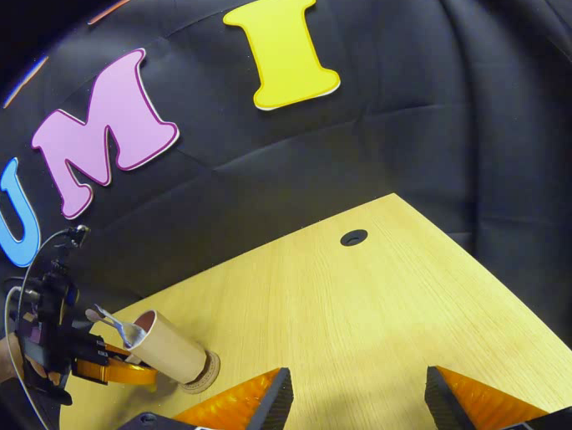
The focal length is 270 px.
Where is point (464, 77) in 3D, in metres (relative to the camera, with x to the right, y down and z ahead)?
(0.339, -0.355, 0.407)

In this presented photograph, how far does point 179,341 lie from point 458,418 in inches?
13.11

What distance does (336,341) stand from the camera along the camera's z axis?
0.276 meters

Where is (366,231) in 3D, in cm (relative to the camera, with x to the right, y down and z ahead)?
(15.1, 3.3, 48.7)

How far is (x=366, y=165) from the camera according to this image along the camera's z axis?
0.557m

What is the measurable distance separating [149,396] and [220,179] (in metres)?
0.478

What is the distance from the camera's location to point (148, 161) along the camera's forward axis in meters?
0.501

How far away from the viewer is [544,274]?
0.386m

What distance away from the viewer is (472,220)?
0.541 m

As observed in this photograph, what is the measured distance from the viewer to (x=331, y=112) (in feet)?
1.629

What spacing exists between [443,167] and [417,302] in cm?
39.3

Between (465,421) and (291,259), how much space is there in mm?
464

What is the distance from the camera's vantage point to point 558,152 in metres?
0.289

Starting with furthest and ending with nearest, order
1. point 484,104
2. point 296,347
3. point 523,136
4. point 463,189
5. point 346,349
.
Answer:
point 463,189 > point 484,104 > point 523,136 > point 296,347 > point 346,349

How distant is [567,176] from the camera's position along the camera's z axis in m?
0.287

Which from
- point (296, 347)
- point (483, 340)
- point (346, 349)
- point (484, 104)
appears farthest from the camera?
point (484, 104)

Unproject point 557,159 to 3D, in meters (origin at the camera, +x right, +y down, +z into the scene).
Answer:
(0.475, -0.152, 0.296)

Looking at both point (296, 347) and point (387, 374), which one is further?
point (296, 347)

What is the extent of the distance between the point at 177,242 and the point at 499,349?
0.644m

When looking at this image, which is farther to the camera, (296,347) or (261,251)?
(261,251)

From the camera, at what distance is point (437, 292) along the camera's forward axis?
0.892 ft

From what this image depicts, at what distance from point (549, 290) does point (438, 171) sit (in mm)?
431
